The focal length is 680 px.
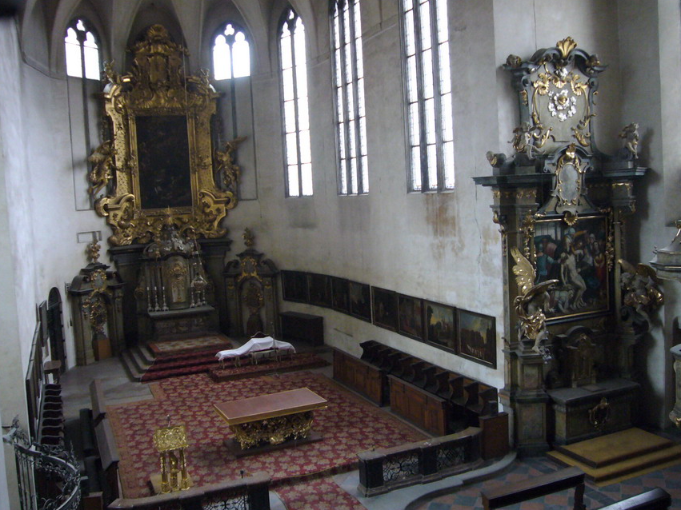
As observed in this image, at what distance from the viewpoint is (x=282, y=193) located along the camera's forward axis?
20.1 meters

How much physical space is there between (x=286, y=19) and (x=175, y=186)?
5.97 m

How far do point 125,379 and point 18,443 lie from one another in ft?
27.4

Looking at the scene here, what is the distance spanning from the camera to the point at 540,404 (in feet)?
38.2

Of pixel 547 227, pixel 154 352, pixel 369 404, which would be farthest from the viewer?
pixel 154 352

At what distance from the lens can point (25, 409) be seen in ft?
29.7

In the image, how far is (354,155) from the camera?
1688 cm

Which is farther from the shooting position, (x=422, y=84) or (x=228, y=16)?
(x=228, y=16)

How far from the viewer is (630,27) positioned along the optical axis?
41.1 ft

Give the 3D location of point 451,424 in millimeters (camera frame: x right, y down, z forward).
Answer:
(2113, 3231, 12863)

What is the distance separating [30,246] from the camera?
13.4 metres

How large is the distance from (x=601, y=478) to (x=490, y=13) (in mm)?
7864

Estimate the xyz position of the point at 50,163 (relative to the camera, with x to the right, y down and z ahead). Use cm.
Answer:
(-782, -247, 1811)

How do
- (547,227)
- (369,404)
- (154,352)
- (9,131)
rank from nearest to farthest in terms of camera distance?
(9,131) < (547,227) < (369,404) < (154,352)

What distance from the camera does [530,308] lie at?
37.6 ft

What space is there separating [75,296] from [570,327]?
12.7m

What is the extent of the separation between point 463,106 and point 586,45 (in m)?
2.54

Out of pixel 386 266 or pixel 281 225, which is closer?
pixel 386 266

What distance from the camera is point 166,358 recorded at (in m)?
17.6

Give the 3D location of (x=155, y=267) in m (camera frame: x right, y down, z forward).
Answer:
(-5.44, 0.36, 19.83)

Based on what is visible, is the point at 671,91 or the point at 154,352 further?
the point at 154,352

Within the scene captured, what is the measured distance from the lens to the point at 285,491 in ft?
34.5

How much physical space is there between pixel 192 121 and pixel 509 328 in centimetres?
1268
